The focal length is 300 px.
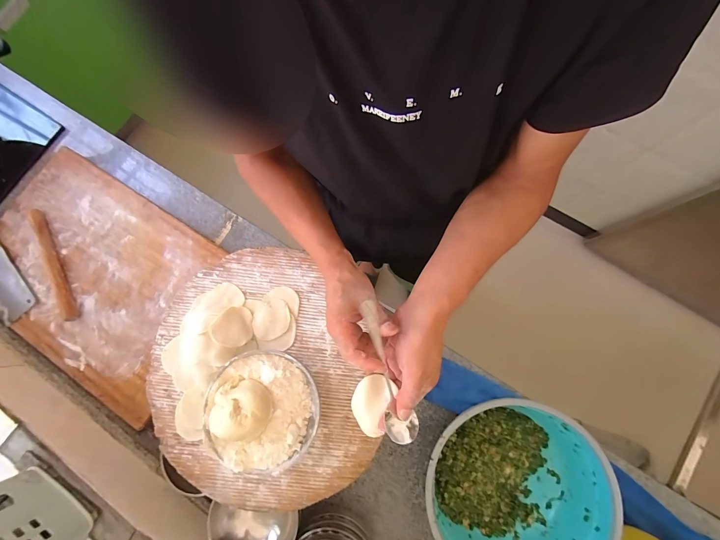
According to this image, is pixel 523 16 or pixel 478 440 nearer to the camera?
pixel 523 16

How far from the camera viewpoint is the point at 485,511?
1.794 ft

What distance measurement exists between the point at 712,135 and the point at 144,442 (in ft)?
4.948

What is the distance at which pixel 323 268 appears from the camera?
40.5cm

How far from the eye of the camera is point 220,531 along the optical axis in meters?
0.488

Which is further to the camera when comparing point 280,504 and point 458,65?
point 280,504

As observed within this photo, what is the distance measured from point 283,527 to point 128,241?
65.2 cm

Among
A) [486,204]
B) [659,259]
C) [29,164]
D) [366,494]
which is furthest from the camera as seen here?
[659,259]

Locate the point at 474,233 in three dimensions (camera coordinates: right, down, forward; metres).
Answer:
(0.138, -0.044, 0.368)

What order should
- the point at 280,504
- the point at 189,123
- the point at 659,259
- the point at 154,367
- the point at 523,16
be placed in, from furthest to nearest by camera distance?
the point at 189,123
the point at 659,259
the point at 154,367
the point at 280,504
the point at 523,16

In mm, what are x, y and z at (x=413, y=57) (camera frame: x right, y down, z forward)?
(39, -154, 220)

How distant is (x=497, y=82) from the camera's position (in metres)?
0.240

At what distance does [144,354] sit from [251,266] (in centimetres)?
32.7

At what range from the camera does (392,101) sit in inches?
10.12

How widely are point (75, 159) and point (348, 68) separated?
840mm

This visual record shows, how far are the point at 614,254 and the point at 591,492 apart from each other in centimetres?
116.8

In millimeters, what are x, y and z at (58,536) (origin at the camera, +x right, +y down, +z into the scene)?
(-419, 371, 423)

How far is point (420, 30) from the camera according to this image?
8.09 inches

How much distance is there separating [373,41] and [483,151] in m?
0.159

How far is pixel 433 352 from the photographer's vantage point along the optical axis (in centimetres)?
34.3

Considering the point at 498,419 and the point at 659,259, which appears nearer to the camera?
the point at 498,419

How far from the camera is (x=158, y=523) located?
0.517m

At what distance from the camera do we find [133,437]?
608 mm
